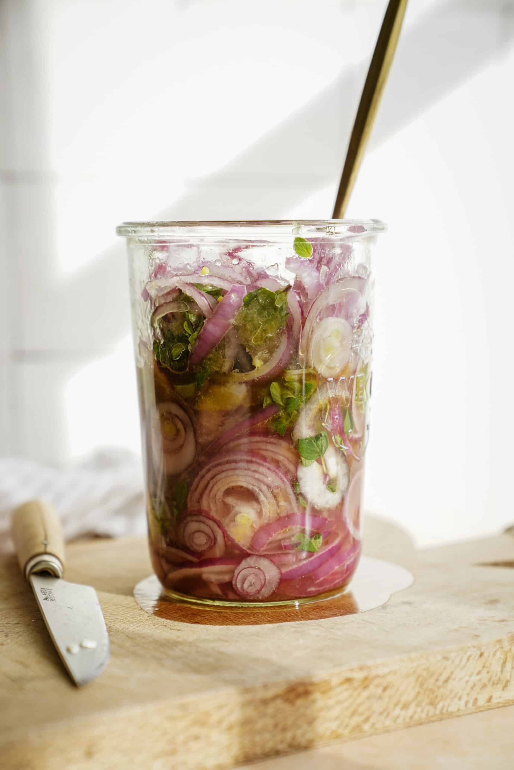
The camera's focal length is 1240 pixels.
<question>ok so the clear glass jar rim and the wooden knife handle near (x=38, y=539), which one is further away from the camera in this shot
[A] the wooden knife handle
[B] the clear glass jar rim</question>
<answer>[A]</answer>
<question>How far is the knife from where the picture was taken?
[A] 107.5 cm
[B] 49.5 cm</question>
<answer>[B]</answer>
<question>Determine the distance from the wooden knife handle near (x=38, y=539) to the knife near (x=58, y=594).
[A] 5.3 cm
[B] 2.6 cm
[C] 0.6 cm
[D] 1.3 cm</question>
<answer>[A]</answer>
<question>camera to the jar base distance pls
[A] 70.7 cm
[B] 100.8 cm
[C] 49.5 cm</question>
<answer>[C]</answer>
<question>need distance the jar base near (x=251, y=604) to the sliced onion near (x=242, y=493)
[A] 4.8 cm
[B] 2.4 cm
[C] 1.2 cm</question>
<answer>[A]</answer>
